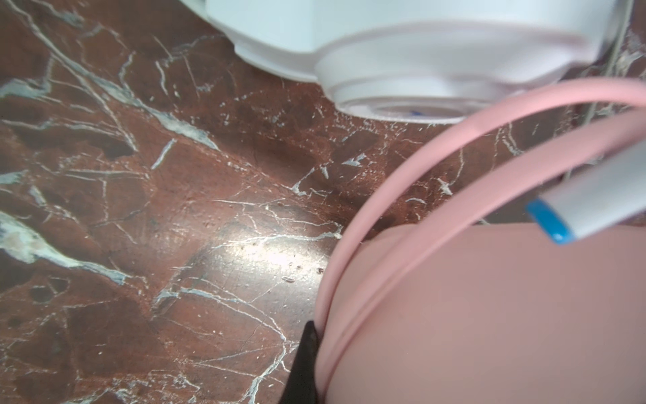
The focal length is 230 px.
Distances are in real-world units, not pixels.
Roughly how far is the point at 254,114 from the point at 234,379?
20.7cm

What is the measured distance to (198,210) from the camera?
5.76 inches

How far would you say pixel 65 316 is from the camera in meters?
0.151

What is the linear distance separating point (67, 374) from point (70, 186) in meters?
0.138

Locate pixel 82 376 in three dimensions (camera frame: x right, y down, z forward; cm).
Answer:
(-17.8, 12.1, 16.8)

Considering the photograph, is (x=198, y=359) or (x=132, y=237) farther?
(x=198, y=359)

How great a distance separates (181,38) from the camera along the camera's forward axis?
0.385 ft

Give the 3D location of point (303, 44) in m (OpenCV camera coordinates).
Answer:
(-0.006, -0.046, 0.071)

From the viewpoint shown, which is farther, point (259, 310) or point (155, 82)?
point (259, 310)

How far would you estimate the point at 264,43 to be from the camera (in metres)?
0.075

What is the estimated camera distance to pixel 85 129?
121mm

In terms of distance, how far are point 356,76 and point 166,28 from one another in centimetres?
10.8

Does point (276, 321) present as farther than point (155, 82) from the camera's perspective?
Yes

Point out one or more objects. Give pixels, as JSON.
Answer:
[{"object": "pink earcup", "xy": [490, 315]}]

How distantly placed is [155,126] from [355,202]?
131 millimetres

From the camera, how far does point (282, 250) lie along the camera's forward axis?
6.60 inches

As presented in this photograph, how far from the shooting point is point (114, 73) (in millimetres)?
116

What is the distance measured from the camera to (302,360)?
7.1 centimetres
